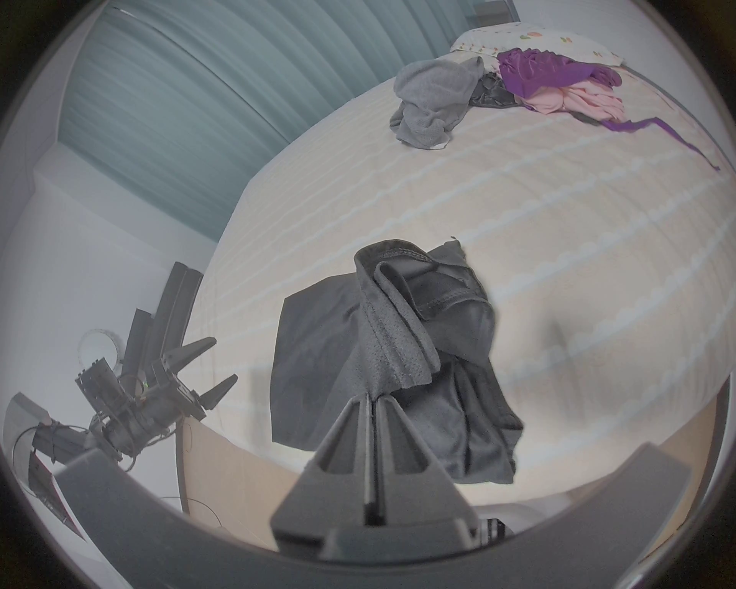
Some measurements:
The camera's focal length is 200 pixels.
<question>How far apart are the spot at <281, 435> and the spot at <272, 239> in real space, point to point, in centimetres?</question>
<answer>I'd say 44.5 cm.</answer>
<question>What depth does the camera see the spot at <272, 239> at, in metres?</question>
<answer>About 0.482 m from the camera.</answer>
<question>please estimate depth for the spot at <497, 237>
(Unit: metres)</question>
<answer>Around 0.192 m.</answer>
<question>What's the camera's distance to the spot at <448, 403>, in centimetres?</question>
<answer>Close to 14.5 cm.</answer>
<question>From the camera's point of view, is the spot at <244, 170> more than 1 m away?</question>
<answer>Yes.</answer>
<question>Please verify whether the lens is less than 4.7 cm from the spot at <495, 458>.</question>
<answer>No.</answer>
